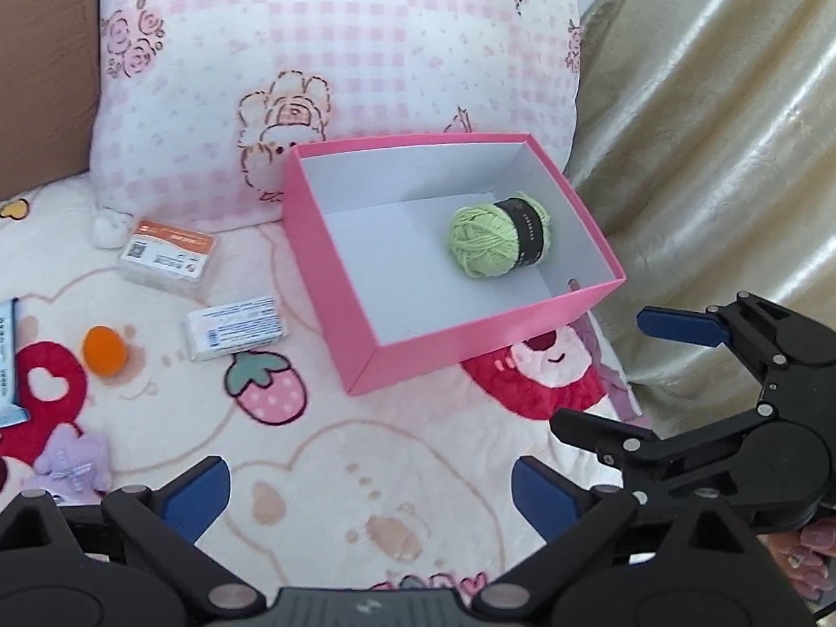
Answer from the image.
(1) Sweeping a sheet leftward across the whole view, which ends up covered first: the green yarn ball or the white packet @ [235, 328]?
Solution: the green yarn ball
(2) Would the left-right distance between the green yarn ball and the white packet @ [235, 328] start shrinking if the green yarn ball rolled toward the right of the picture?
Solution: no
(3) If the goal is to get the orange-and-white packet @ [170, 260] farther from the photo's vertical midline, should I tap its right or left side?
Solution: right
